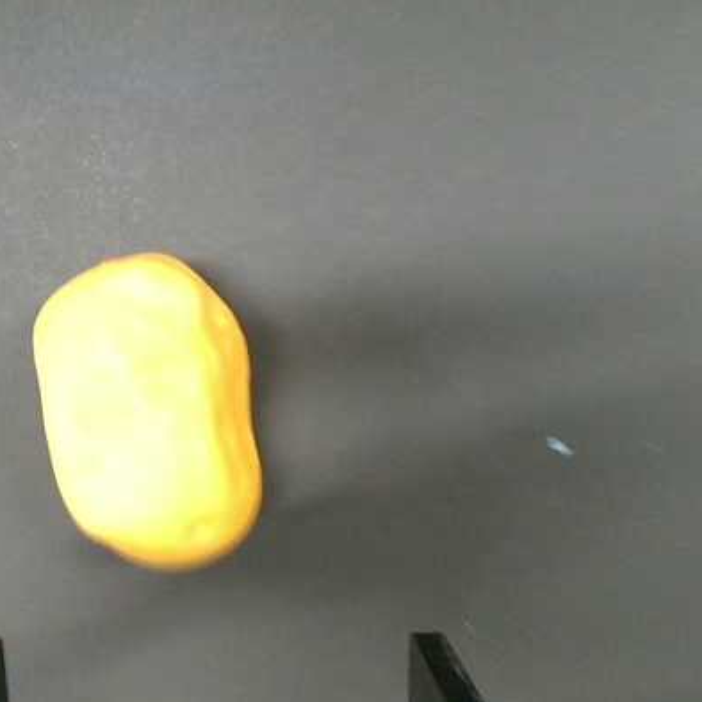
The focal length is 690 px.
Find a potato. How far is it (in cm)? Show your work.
Location: (138, 344)
Opposite edges: (128, 257), (170, 568)
Size in pixels = √((170 − 128)² + (568 − 257)²) = 314 px
Real size ≈ 8.9 cm
Distance = focal length × real size / size in pixels = 690 × 8.9 / 314 = 19.6 cm
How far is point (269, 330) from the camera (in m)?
0.23
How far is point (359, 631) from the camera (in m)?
0.25
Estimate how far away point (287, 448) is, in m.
0.24
